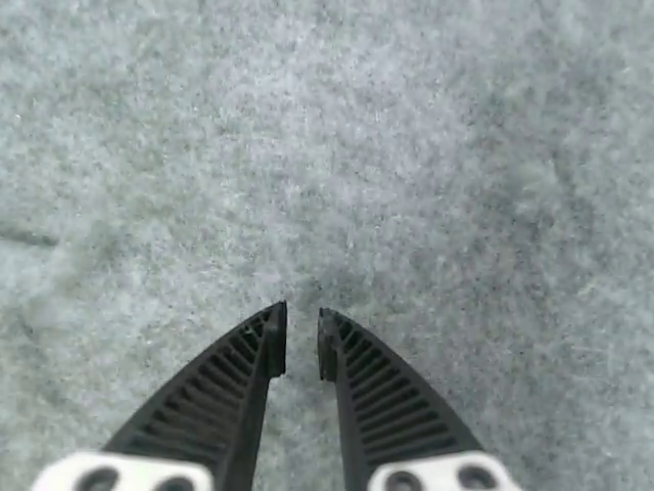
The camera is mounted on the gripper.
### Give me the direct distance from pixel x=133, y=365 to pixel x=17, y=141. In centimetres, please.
approx. 7.7 centimeters

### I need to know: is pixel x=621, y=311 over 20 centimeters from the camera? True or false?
false

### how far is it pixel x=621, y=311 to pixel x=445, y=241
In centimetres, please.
approx. 5.8 centimeters

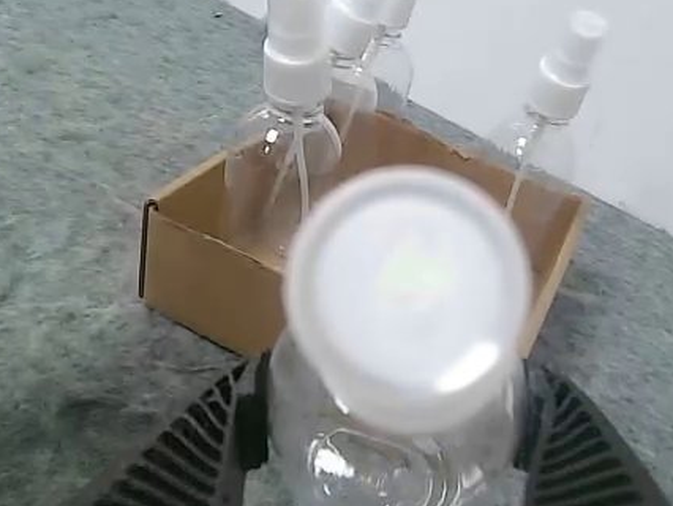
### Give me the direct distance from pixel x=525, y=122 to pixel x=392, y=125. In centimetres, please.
approx. 9.9 centimeters

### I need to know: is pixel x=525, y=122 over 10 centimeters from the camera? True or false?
true

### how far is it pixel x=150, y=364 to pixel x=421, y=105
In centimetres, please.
approx. 31.1 centimeters

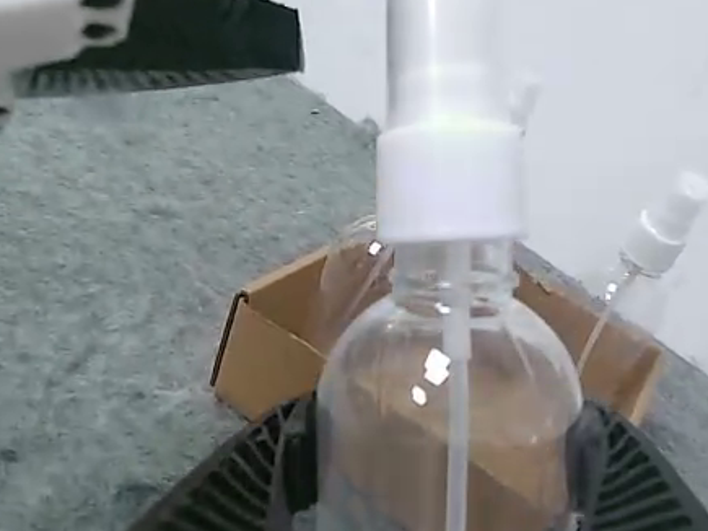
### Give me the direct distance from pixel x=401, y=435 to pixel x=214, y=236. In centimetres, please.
approx. 28.8 centimeters

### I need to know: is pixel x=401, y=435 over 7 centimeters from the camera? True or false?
true

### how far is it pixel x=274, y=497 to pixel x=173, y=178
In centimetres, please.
approx. 34.4 centimeters

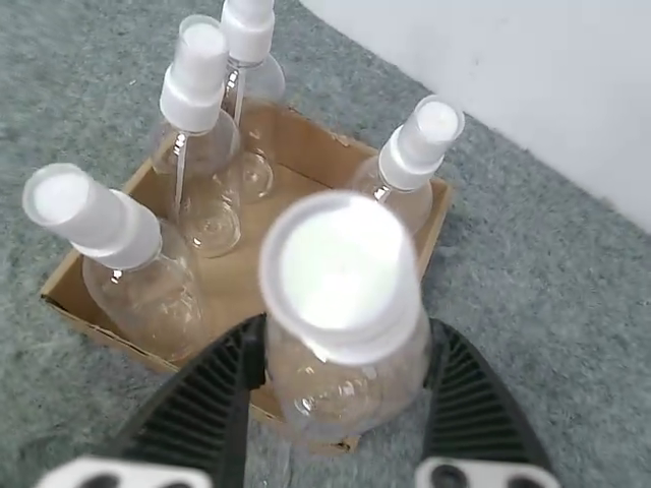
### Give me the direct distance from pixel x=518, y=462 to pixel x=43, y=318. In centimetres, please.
approx. 23.8 centimeters

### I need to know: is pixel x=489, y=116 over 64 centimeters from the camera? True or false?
false

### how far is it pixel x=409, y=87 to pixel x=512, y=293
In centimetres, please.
approx. 17.4 centimeters

